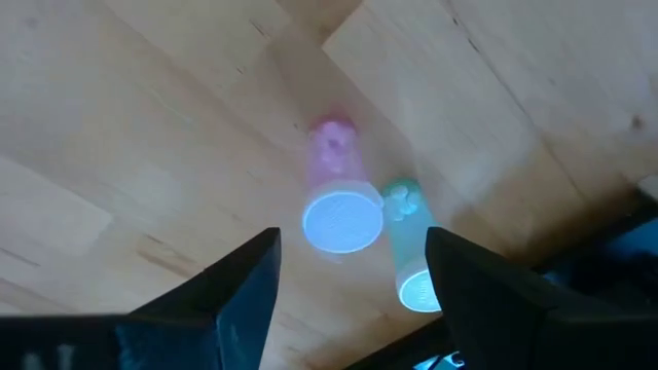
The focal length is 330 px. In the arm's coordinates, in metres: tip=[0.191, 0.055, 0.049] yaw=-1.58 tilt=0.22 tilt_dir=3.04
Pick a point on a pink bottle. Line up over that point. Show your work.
Pink bottle: at (334, 195)
Going straight down, the gripper lands at: (360, 226)
Gap right in the image: about -0.009 m
Gap up in the image: about 0.013 m
Image right, in the arm's axes = (cos(yaw), sin(yaw)) = (cos(-1.58), sin(-1.58)) = (-0.009, -1.000)
Image up, in the arm's axes = (-sin(yaw), cos(yaw)) = (1.000, -0.009)
Move = gap right * image right + gap up * image up = -0.009 * (-0.009, -1.000) + 0.013 * (1.000, -0.009) = (0.013, 0.009) m
Target = tip + move = (0.191, 0.055) + (0.013, 0.009) = (0.204, 0.064) m
Length of the move = sqrt(0.013^2 + 0.009^2) = 0.016 m
Lined up already (within 0.02 m)? 0.016 < 0.02, so yes
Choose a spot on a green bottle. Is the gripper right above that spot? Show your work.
Green bottle: at (412, 247)
Going straight down, the gripper lands at: (360, 226)
Gap right in the image: about 0.024 m
Gap up in the image: about -0.025 m
Image right, in the arm's axes = (cos(yaw), sin(yaw)) = (cos(-1.58), sin(-1.58)) = (-0.009, -1.000)
Image up, in the arm's axes = (-sin(yaw), cos(yaw)) = (1.000, -0.009)
Move = gap right * image right + gap up * image up = 0.024 * (-0.009, -1.000) + (-0.025) * (1.000, -0.009) = (-0.025, -0.024) m
Target = tip + move = (0.191, 0.055) + (-0.025, -0.024) = (0.166, 0.031) m
Length of the move = sqrt((-0.025)^2 + (-0.024)^2) = 0.035 m
Lined up (within 0.02 m)? 0.035 >= 0.02, so no
